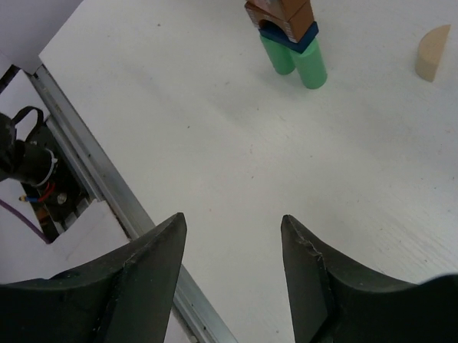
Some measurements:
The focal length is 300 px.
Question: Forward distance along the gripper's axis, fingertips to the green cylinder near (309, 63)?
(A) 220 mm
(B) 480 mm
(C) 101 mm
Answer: A

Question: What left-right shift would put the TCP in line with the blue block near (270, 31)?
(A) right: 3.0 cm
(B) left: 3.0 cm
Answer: A

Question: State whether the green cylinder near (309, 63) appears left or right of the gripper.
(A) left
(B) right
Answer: B

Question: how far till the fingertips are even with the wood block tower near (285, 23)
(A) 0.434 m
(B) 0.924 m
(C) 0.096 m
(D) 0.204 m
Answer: D

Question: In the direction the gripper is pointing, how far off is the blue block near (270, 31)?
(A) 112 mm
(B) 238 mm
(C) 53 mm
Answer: B

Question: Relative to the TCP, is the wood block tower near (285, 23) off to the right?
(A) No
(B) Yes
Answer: B

